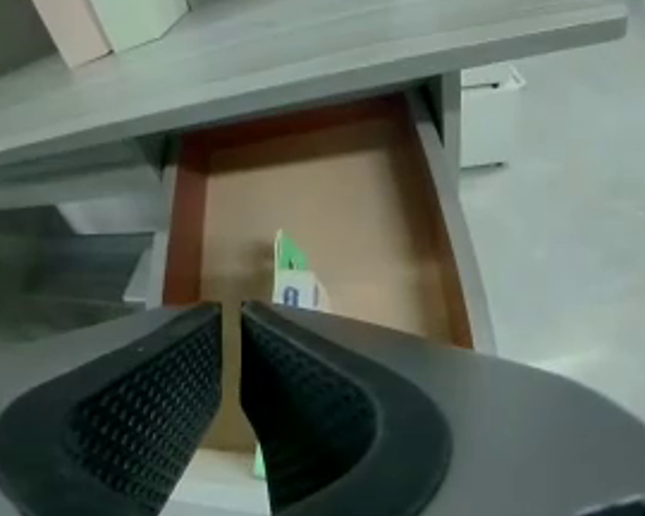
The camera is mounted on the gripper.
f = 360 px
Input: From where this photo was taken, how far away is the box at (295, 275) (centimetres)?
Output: approx. 20.2 centimetres
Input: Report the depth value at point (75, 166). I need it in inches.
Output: approx. 9.6 inches
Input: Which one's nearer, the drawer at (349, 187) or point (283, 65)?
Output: point (283, 65)
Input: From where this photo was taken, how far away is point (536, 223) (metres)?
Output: approx. 0.925 metres
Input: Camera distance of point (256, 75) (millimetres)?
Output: approx. 165 millimetres
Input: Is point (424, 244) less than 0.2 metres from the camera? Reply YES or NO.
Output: NO
